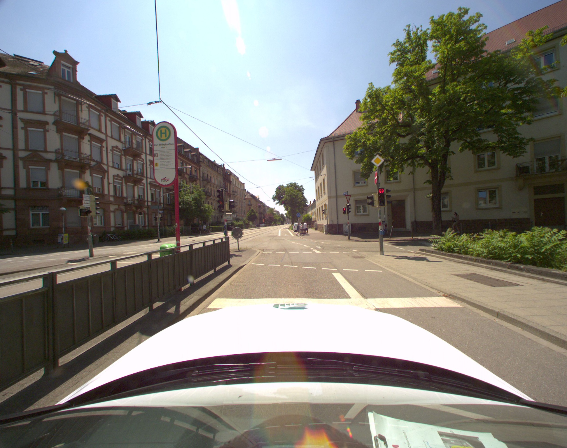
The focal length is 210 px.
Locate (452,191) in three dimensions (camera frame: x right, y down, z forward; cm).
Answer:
(1412, -267, 1814)

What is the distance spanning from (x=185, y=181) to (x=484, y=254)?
158 ft

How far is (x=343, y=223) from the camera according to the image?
22519 millimetres

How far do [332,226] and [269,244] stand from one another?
383 inches

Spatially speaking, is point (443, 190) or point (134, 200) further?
point (134, 200)

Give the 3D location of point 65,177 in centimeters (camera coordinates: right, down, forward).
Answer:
(-2245, -447, 2143)

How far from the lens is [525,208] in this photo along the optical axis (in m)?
15.5

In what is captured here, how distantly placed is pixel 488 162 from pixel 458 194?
3019 mm

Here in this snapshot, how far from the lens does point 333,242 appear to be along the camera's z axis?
1615cm

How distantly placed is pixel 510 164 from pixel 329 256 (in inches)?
669

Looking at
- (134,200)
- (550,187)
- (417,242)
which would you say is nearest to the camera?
(417,242)

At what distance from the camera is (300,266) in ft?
25.0

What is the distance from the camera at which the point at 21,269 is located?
809cm

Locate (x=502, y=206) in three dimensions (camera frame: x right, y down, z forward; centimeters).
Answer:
(1653, -122, 1629)

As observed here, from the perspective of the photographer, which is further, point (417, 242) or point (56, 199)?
point (56, 199)

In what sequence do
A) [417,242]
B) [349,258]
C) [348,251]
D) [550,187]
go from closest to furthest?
[349,258] → [348,251] → [417,242] → [550,187]

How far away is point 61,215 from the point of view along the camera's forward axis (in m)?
21.0

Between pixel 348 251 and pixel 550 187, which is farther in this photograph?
pixel 550 187

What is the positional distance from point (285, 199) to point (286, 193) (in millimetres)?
5043

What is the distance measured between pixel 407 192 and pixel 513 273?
53.1ft

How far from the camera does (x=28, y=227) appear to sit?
20.0 metres

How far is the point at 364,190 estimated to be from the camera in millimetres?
21842

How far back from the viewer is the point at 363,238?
17.7 metres
